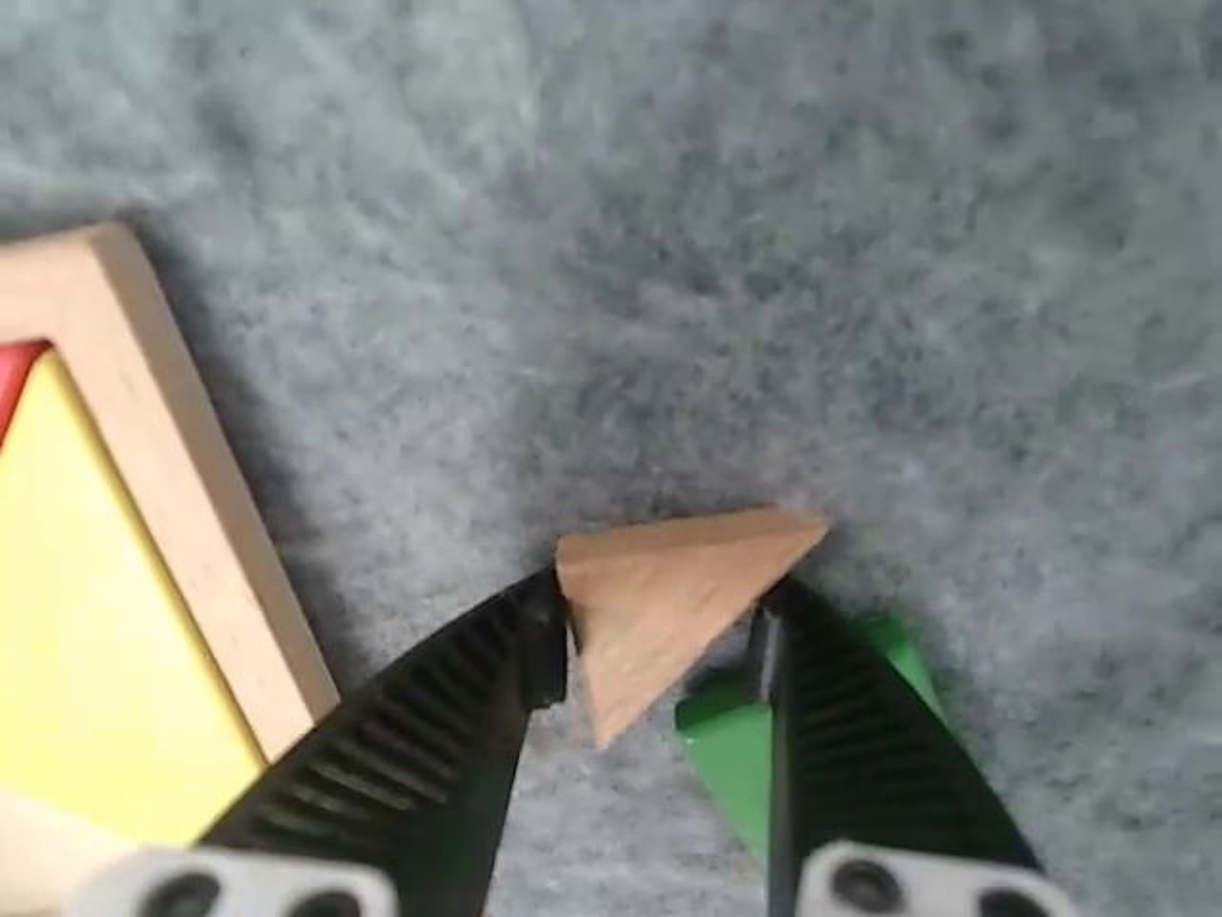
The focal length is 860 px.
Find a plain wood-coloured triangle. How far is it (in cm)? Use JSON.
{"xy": [655, 591], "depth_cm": 11.0}
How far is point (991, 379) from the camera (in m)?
0.105
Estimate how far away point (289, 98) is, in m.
0.091
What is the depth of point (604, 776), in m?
0.137
